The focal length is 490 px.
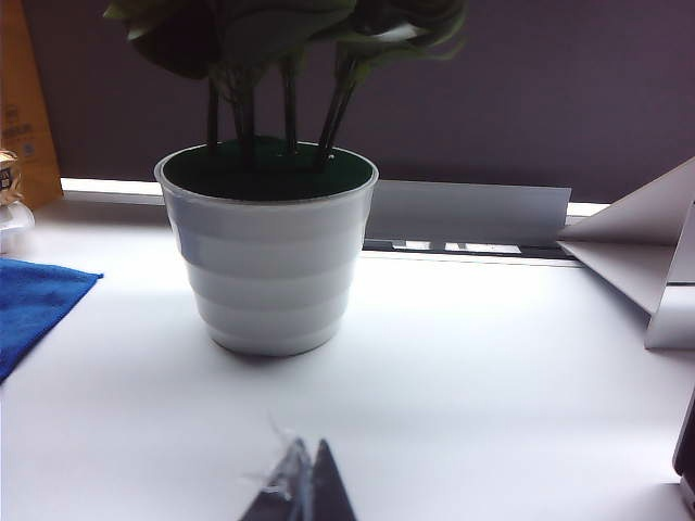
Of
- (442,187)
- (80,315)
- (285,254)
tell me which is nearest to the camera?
(285,254)

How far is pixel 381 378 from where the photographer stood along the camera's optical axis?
0.361 metres

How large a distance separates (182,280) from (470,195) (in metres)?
0.355

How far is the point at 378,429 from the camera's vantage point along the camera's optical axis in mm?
316

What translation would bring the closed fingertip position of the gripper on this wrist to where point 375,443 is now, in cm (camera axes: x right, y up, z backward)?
(2.1, -7.5, -21.1)

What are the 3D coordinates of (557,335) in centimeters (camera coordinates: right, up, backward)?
(17.1, -6.3, -42.1)

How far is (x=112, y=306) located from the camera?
431 mm

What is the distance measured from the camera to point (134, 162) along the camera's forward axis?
0.659 m

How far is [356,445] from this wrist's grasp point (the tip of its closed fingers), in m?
0.223

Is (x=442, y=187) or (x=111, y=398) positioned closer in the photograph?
(x=111, y=398)

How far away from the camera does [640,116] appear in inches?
24.01

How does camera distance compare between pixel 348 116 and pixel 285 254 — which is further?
pixel 348 116

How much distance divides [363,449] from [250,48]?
24.1cm

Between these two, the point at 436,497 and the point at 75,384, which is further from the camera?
the point at 75,384

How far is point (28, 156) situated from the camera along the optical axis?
59.7 centimetres

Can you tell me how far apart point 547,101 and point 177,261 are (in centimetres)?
47.1

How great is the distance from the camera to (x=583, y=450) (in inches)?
12.14

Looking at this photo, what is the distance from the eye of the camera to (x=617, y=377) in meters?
0.375

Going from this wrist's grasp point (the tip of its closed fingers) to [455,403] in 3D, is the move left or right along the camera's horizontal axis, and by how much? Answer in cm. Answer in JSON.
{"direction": "right", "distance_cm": 7.8}

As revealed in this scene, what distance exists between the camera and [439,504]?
0.270 meters

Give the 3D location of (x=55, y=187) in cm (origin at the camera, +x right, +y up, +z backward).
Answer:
(-39.6, 9.8, -65.3)

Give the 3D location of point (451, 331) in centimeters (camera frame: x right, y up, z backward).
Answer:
(8.0, -5.9, -41.9)

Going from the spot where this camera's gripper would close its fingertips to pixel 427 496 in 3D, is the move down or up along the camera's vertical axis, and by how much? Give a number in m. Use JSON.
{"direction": "down", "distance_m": 0.092}

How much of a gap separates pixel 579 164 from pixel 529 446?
447 millimetres

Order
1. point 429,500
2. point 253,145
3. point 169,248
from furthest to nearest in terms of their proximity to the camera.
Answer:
point 169,248 > point 253,145 > point 429,500

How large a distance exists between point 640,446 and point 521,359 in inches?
3.88

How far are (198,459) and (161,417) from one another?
0.046 metres
